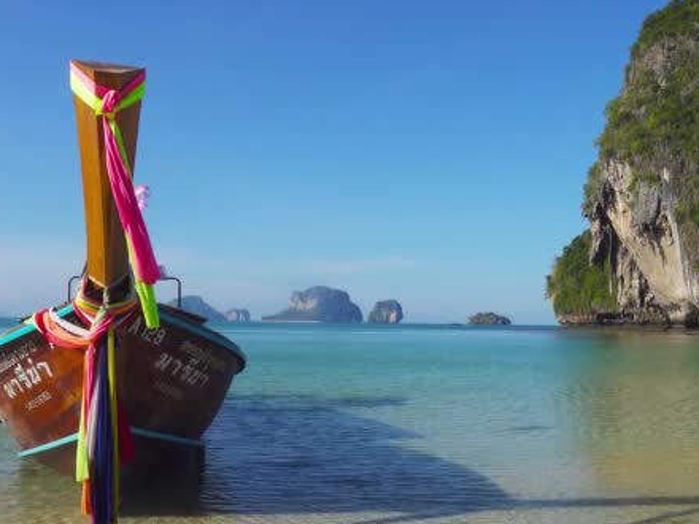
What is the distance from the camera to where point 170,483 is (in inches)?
294

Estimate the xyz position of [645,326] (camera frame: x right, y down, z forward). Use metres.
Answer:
(24.76, 5.38, 61.69)

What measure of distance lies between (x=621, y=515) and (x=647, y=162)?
53.4m

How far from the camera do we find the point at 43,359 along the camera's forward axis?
647 centimetres

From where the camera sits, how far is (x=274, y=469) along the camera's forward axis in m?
8.50

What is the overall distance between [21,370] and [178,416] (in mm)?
1420

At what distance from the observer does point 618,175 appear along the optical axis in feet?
190

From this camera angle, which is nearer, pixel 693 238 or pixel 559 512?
pixel 559 512

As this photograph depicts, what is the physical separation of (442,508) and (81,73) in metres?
4.58

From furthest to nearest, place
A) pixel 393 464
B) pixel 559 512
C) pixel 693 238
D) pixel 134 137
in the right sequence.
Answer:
pixel 693 238, pixel 393 464, pixel 559 512, pixel 134 137

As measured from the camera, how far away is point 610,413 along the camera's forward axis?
40.9ft

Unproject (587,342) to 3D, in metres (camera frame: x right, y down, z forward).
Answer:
(14.20, 4.80, 44.32)

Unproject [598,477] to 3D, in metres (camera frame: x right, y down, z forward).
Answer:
(2.60, 2.25, 7.74)

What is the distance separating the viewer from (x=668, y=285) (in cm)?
5589

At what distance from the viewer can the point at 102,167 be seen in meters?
5.02

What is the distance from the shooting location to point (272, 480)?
793 cm

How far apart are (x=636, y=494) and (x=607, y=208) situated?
193ft

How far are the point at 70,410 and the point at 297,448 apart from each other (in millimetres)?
3753

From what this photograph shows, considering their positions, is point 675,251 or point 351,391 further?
point 675,251

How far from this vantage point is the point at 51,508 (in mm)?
6840

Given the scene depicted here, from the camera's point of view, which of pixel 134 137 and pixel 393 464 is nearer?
pixel 134 137

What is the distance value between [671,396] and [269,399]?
26.8 feet

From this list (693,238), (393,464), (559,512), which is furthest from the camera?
(693,238)
